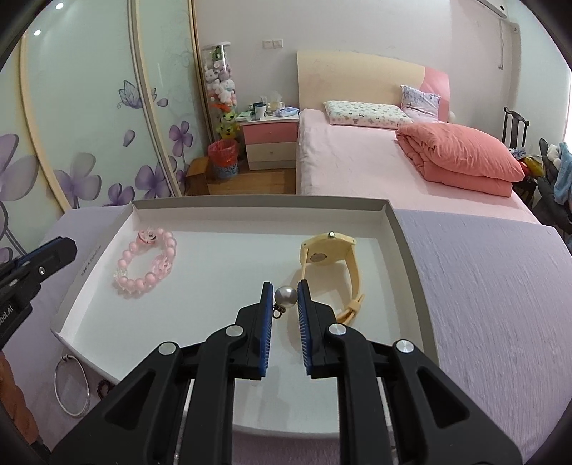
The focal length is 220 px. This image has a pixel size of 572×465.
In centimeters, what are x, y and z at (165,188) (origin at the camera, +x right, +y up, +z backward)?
(-82.8, 30.5, -134.1)

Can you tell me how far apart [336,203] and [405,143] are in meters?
1.20

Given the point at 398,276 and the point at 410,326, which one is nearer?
the point at 410,326

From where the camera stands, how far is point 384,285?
177mm

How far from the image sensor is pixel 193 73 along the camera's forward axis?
1.43 m

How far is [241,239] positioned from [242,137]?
5.929 ft

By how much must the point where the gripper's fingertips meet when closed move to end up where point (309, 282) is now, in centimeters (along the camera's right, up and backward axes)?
(1.9, -0.6, -5.8)

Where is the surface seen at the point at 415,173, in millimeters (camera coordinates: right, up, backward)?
(637, 288, -916)

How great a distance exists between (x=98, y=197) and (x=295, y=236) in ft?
3.46

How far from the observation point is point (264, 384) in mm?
126

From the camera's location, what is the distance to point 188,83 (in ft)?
4.57

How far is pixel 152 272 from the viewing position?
19.4 centimetres

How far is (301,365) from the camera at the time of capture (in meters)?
0.14

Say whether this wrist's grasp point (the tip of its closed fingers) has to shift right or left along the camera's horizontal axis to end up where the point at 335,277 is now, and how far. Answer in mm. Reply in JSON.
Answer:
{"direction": "right", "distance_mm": 43}

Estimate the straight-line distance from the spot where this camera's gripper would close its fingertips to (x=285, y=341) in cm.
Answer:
4.9

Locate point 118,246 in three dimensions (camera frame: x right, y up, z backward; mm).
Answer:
(-213, -18, -222)

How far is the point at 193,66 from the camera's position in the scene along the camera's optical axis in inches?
55.19

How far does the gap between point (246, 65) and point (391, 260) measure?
2.05 meters

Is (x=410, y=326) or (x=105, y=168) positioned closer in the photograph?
(x=410, y=326)

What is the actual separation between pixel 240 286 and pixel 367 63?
203.6cm

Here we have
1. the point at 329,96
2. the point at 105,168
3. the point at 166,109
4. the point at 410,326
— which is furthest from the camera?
the point at 329,96

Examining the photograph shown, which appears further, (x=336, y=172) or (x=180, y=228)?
(x=336, y=172)

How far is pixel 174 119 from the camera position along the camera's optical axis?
1312 mm

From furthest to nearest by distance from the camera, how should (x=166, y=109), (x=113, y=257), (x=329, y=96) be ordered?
(x=329, y=96)
(x=166, y=109)
(x=113, y=257)

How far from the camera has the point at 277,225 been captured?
0.24 metres

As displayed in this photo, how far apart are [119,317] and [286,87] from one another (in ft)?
6.66

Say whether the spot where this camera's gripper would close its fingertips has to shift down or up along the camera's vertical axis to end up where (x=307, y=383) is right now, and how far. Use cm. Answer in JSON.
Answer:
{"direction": "down", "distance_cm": 6.7}
